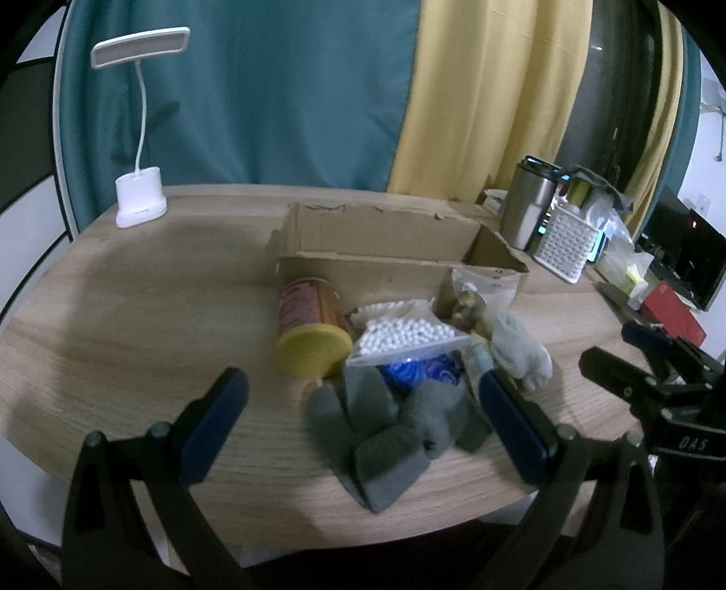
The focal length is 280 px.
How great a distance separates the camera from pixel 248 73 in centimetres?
35.6

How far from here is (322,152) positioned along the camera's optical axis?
50.9 cm

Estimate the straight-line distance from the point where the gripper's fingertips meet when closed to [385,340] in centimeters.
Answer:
7.1

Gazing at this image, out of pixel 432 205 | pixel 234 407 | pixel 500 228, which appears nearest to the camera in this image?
pixel 234 407

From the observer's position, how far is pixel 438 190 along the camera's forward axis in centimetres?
60.3

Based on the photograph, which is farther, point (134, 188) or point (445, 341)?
point (134, 188)

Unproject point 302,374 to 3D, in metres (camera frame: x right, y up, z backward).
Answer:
(-0.044, -0.061, -0.204)

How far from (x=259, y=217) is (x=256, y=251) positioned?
10.7 cm

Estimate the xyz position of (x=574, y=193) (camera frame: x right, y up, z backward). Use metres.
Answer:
(0.378, 0.178, -0.361)

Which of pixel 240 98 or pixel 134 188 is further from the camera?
pixel 240 98

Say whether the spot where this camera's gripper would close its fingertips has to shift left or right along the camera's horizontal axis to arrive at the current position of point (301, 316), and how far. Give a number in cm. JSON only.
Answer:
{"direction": "left", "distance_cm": 4.1}

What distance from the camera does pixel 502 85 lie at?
0.43 m

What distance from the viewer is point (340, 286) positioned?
0.785ft

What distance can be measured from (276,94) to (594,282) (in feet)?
2.39

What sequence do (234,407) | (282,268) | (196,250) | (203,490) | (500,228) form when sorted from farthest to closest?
(500,228), (196,250), (282,268), (203,490), (234,407)

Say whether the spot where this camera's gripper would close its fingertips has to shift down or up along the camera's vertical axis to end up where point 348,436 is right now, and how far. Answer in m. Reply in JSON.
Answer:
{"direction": "down", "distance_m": 0.055}

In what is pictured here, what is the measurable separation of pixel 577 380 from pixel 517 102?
0.64 m

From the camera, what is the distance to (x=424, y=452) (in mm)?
148

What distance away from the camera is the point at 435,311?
0.933 feet

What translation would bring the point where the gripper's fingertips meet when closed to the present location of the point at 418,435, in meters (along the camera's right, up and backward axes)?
(0.035, -0.051, -0.021)

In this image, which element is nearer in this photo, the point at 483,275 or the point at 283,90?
the point at 483,275

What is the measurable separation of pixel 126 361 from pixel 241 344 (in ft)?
0.38

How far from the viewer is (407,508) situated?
0.14 meters

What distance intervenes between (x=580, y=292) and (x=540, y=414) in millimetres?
464

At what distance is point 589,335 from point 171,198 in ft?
2.52

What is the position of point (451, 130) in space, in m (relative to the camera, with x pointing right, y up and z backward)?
(0.191, 0.343, -0.489)

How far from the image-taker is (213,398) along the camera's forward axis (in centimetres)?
7.9
